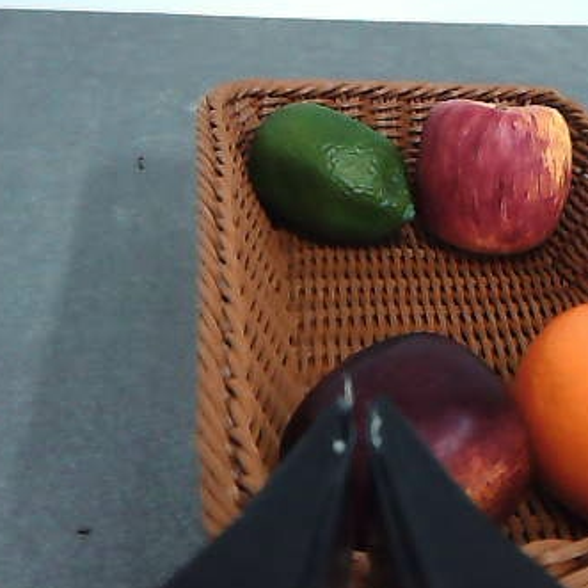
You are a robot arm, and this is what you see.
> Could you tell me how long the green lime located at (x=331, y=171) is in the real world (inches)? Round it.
3 in.
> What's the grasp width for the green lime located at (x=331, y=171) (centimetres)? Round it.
6 cm.
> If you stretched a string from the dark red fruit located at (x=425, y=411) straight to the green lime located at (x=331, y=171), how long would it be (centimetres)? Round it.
17 cm.
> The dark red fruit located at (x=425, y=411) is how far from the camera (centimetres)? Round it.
21 cm.
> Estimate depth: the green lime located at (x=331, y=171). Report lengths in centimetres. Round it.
35 cm.
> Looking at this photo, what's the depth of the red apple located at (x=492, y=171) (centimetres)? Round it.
34 cm.
